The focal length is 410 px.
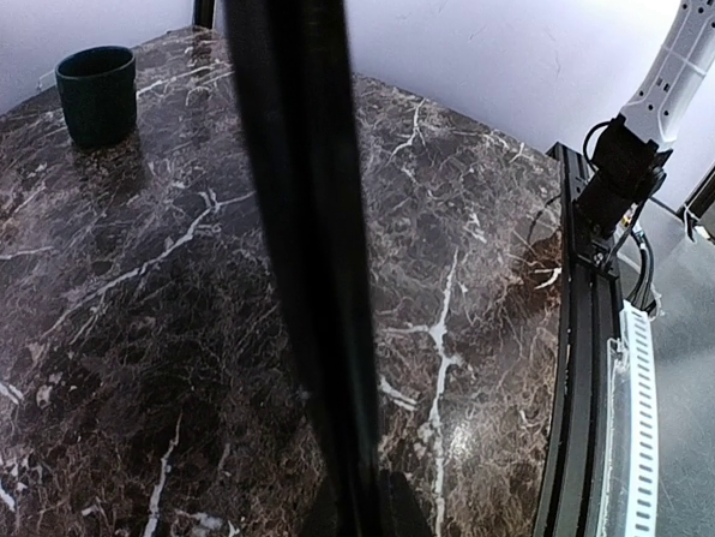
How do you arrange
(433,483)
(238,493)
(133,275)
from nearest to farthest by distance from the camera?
(238,493)
(433,483)
(133,275)

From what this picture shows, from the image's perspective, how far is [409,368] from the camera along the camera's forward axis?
0.950 ft

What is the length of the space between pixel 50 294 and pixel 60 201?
0.359 feet

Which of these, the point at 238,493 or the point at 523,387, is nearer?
the point at 238,493

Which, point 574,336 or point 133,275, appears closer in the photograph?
point 133,275

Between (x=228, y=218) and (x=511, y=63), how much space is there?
52.1 centimetres

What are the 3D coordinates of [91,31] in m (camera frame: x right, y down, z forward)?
(-0.417, -0.373, 0.479)

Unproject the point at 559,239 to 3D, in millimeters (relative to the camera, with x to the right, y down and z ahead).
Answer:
(236, -34, 442)

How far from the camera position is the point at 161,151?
38.3cm

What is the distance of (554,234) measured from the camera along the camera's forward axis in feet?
1.46

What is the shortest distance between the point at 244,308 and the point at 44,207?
0.733ft

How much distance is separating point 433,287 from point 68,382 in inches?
11.46

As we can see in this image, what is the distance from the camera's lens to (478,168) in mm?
496

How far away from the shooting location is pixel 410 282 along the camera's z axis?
34.4 cm

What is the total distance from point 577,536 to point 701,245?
613 mm

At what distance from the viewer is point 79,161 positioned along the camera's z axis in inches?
13.70

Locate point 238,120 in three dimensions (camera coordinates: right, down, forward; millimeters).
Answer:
(-139, -173, 447)

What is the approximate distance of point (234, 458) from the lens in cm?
22.0

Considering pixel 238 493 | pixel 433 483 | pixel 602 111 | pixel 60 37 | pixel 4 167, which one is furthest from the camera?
pixel 602 111

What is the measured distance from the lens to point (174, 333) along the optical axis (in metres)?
0.26

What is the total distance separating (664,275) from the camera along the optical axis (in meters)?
0.45

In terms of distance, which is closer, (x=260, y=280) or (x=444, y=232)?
(x=260, y=280)

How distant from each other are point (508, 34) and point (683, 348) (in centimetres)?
51.9
